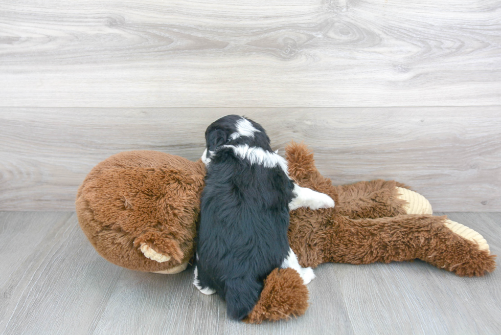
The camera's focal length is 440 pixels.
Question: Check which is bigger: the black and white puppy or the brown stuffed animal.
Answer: the brown stuffed animal

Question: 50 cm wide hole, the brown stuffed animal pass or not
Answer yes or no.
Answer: yes

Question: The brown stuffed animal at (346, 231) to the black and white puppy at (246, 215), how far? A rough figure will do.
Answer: approximately 19 cm

